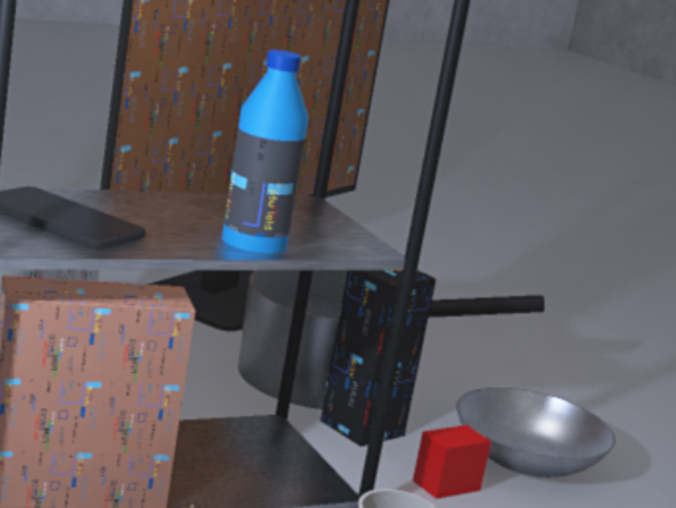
Input: What's the distance to the box at pixel (368, 352) from the camera position (m)?
Output: 1.53 m
Input: How far into the scene is the block at pixel (451, 461), counting from the camera (m)?
Output: 1.45 m
Input: Which of the bowl at pixel (535, 431) and the point at (53, 485) is at the greater distance from the camera?
Output: The bowl at pixel (535, 431)
